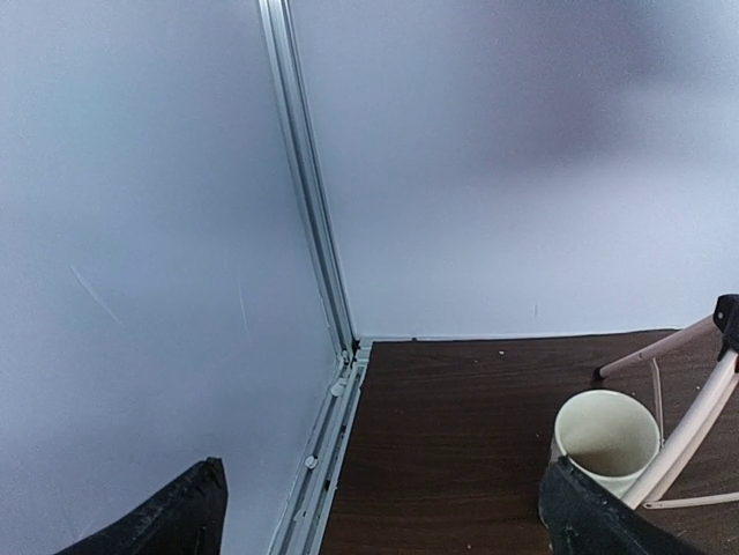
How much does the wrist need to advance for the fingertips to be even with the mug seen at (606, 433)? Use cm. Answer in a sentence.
In the pointing direction, the distance still to close between the jaws and the mug seen at (606, 433) is 15.7 centimetres.
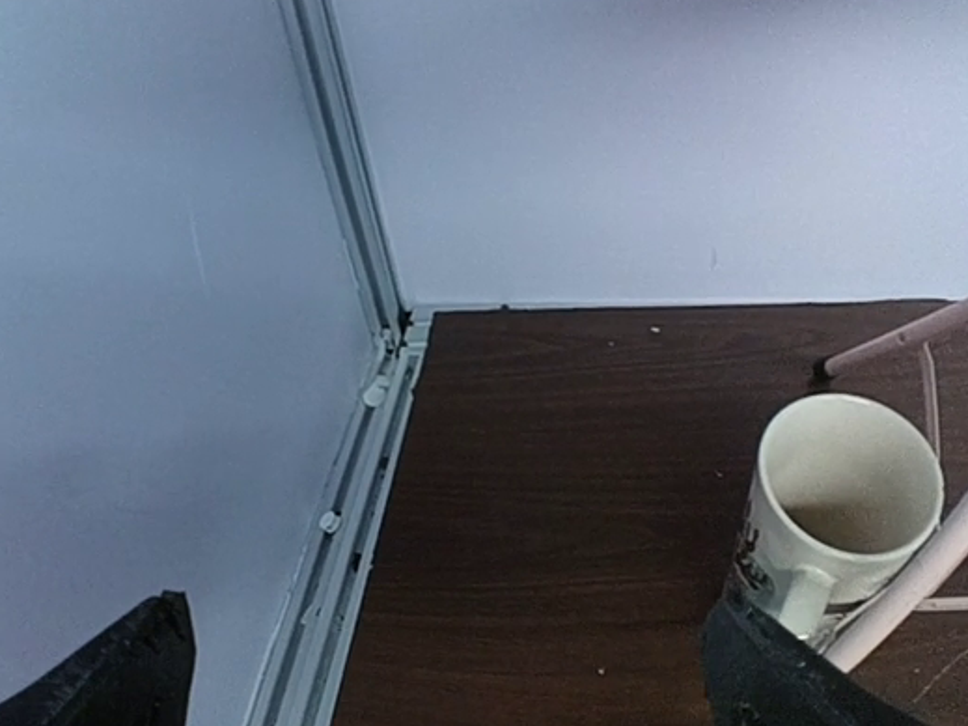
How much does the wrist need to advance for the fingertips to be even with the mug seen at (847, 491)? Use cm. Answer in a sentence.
In the pointing direction, the distance still to close between the jaws and the mug seen at (847, 491) is 15.1 centimetres.
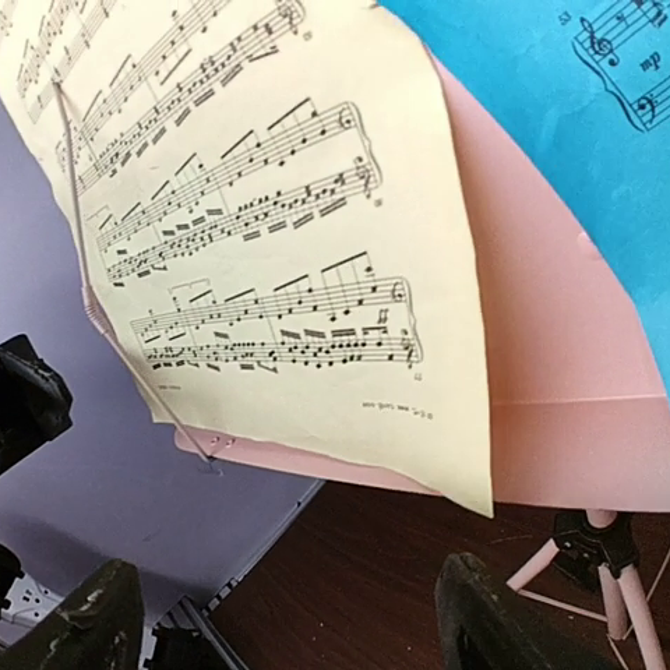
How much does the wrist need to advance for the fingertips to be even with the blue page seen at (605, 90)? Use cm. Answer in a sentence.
In the pointing direction, the distance still to close between the jaws and the blue page seen at (605, 90) is 1.9 centimetres.
